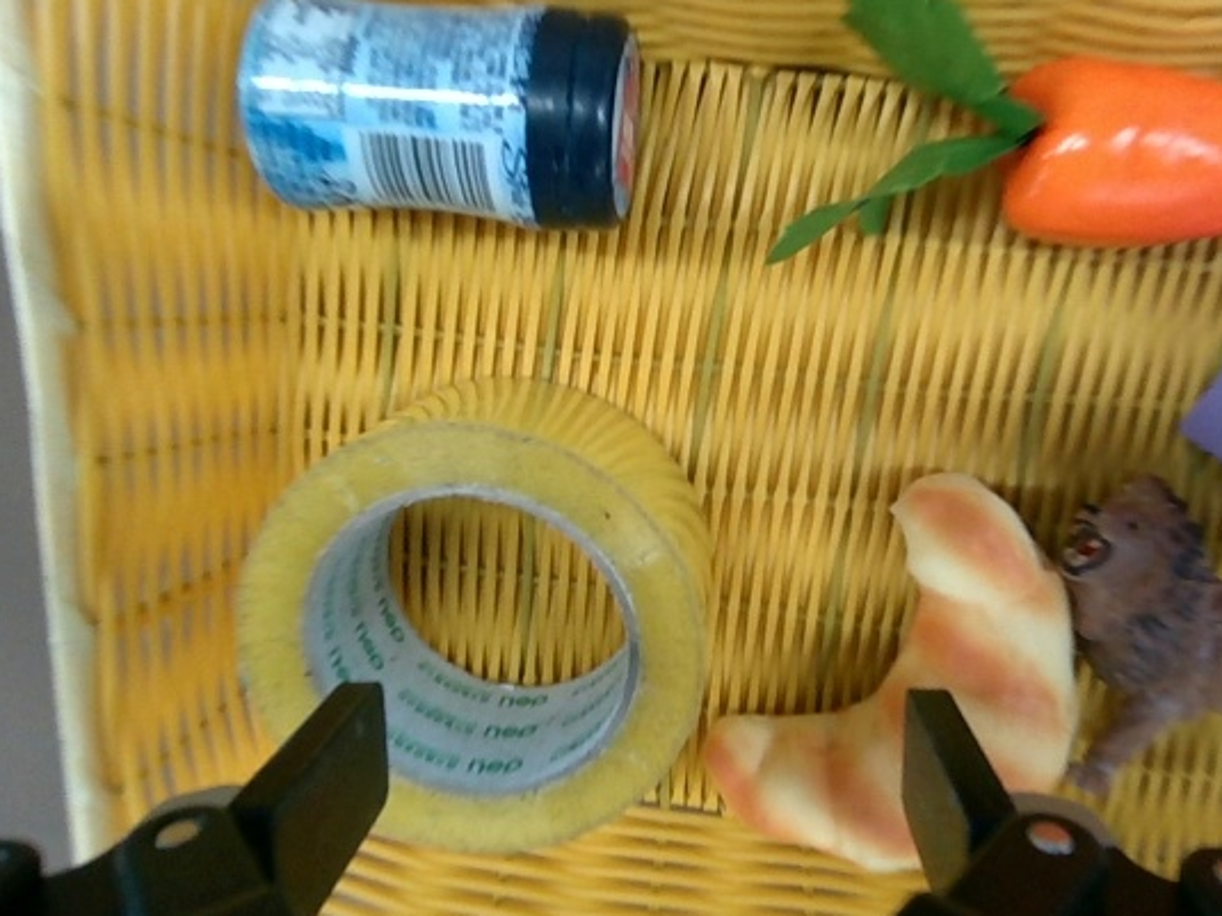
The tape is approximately 4.3 in in width.
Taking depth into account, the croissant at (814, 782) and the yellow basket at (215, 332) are 7.7 in apart.
